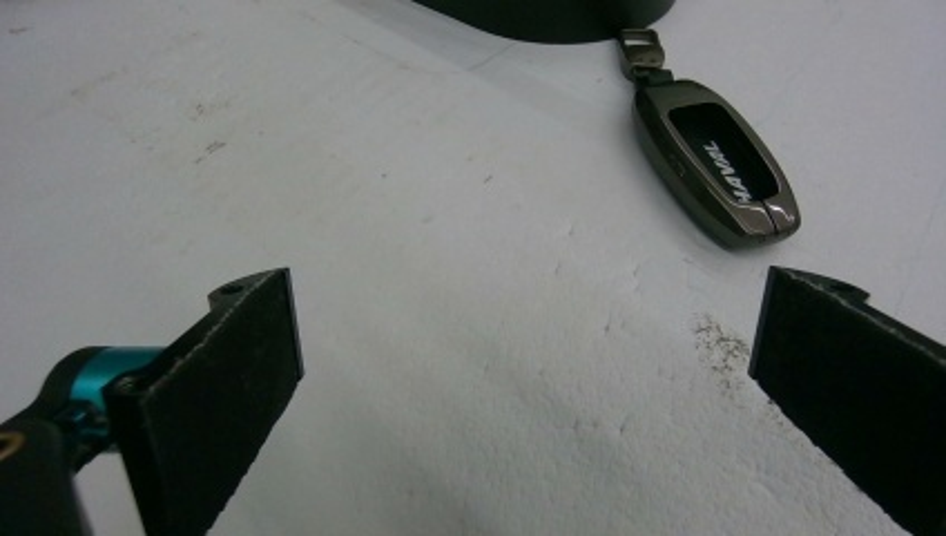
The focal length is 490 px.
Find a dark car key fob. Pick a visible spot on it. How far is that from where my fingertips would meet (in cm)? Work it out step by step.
Where the fingertips would meet: at (510, 295), depth ≈ 11.2 cm
Dark car key fob: at (710, 159), depth ≈ 19.0 cm
Forward = object depth - fingertip depth = 19.0 - 11.2 = 7.8 cm
Right of the fingertips ≈ 8.5 cm
Down from the fingertips ≈ -4.9 cm
Straight-line distance = √(forward² + right² + down²) = √(7.8² + 8.5² + (-4.9)²) = 12.5 cm
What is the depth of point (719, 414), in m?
0.144
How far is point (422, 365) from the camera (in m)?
0.156
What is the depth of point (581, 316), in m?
0.165
